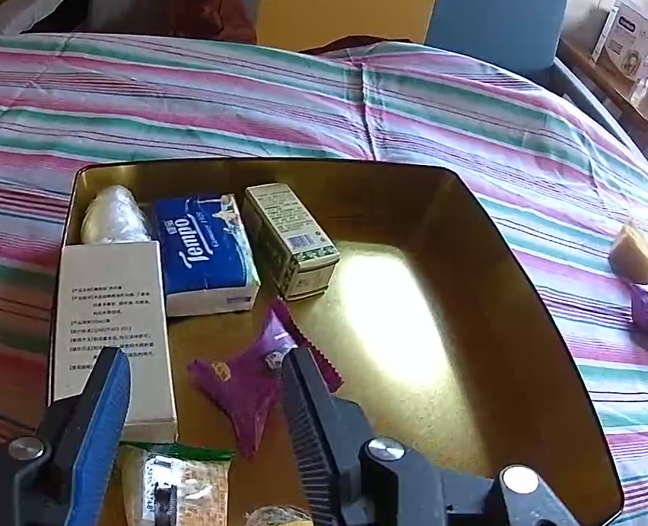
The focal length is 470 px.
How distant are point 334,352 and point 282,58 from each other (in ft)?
1.229

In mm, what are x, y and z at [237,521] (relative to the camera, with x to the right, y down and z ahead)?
(-35, 127, 202)

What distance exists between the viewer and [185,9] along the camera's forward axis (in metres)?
0.796

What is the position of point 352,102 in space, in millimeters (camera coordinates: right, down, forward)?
(37, -176, 504)

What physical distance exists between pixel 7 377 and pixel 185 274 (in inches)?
4.59

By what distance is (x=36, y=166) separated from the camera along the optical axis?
315mm

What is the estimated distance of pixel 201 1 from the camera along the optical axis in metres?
0.793

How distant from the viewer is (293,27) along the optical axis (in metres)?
0.931

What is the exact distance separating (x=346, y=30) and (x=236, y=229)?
837 mm

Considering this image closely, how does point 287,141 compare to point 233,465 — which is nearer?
point 233,465

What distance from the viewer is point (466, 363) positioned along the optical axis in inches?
12.04

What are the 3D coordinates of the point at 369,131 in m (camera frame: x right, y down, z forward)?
(0.050, -0.133, 0.472)

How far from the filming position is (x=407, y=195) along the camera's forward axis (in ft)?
1.192

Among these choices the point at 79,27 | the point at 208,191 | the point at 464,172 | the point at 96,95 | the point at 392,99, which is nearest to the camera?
the point at 208,191

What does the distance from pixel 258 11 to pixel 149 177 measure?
78.4 centimetres

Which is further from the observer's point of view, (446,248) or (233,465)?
(446,248)

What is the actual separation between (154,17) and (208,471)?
96.9cm

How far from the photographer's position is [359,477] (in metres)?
0.075

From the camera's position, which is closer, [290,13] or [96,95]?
[96,95]

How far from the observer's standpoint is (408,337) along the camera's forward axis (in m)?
0.308

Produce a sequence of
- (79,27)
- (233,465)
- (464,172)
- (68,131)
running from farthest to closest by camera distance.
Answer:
(79,27) → (464,172) → (68,131) → (233,465)

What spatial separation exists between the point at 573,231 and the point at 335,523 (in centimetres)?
50.9

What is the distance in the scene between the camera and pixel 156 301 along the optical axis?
7.99 inches
